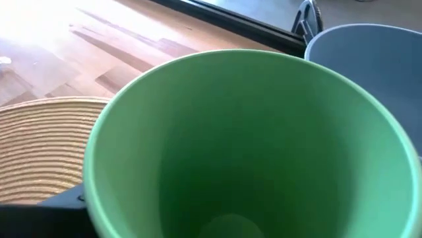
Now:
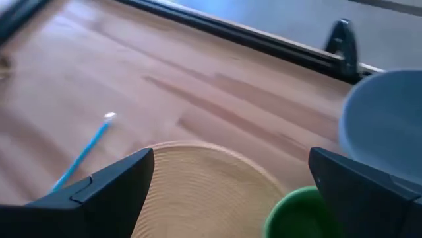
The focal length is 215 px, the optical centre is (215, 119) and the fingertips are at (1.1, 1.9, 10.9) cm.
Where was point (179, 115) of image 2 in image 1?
[103, 71]
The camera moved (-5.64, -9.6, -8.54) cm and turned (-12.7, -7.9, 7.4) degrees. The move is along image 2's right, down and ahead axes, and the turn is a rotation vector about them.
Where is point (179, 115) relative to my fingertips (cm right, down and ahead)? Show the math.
In image 1: (103, 71)
Lens distortion: small
Without the rotation = (103, 71) rotated by (12.7, 7.9, -7.4) degrees = (124, 36)
Disparity in y = 36 - 115 = -79 px
Pixels from centre = 36 - 119 = -83 px
Depth = (focal length × move down - pixels from centre × move ahead) / disparity = (215 × (-9.6) - (-83) × (-8.54)) / (-79) = (-2064 - 708.82) / (-79) = -2772.82 / (-79) = 35.1 cm
Right of the camera = (x - centre x) × depth / focal length = (179 - 215) × 35.1 / 215 = -5.9 cm
Down from the camera = (y - centre y) × depth / focal length = (115 - 119) × 35.1 / 215 = -0.7 cm
Offset = (right, down, depth) - fingertips = (-5.9, -0.7, 35.1) - (1.1, 1.9, 10.9) = (-7.0, -2.6, 24.2) cm
Between the fingers? no
